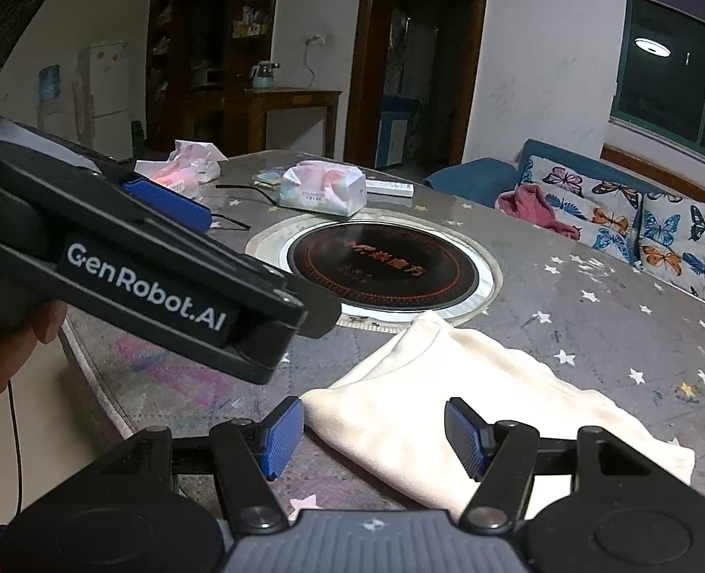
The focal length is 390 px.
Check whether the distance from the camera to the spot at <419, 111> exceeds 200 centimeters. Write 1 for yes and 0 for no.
1

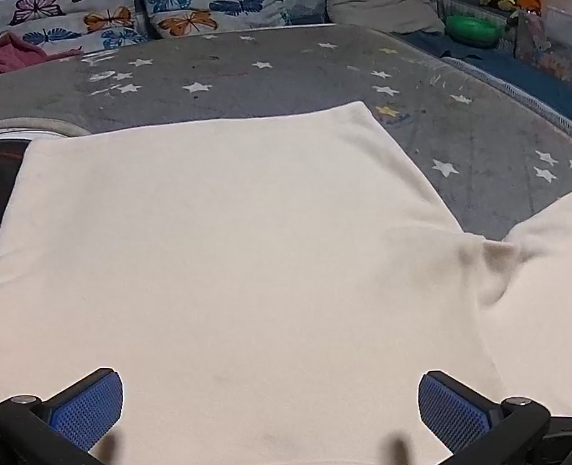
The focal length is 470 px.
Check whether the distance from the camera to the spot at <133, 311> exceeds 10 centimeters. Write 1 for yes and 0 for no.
1

